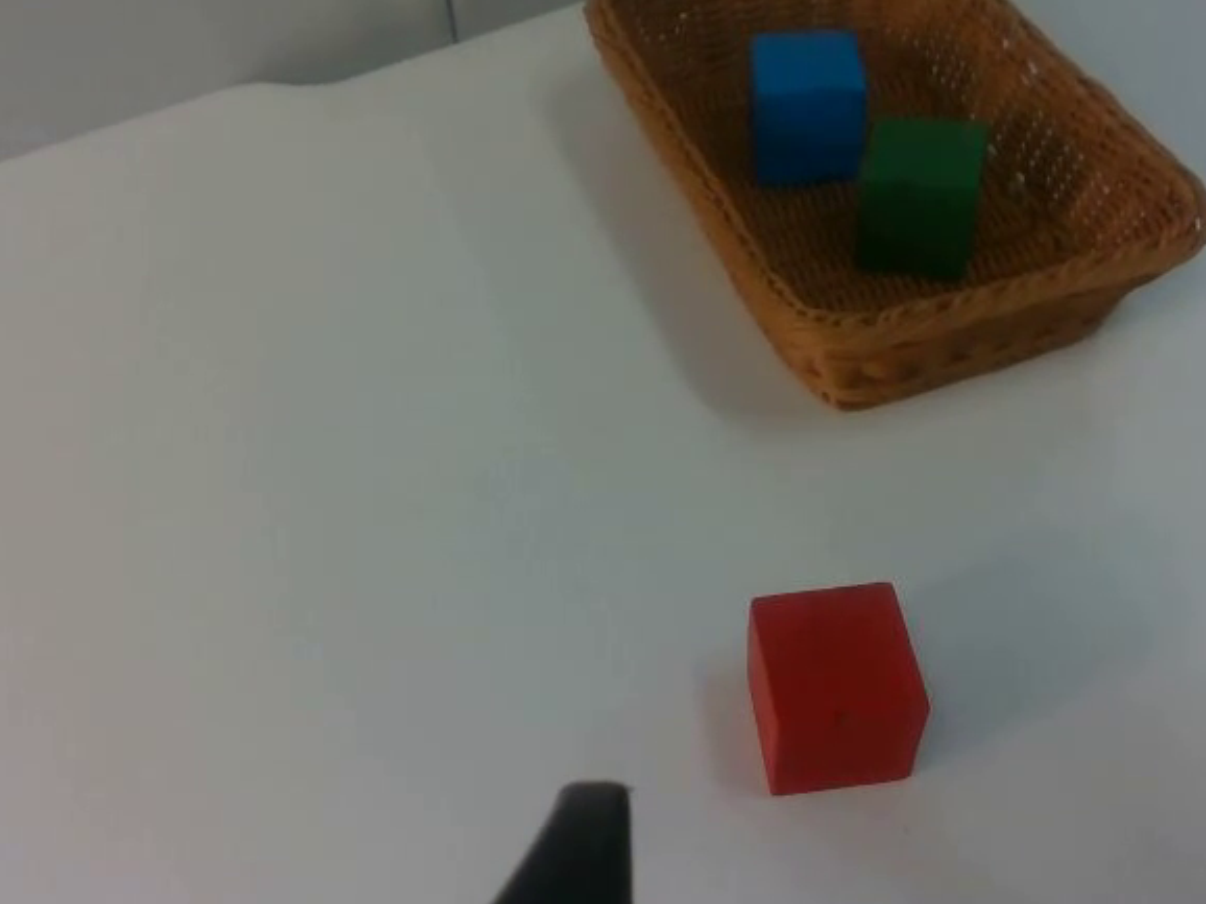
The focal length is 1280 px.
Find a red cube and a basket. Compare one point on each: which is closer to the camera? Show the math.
Red cube: at (835, 687), depth ≈ 40.5 cm
Basket: at (971, 337), depth ≈ 51.7 cm
Depths: 40.5 < 51.7
Answer: red cube
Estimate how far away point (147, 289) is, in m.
0.61
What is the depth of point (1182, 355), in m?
0.56
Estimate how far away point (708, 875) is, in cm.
41.8
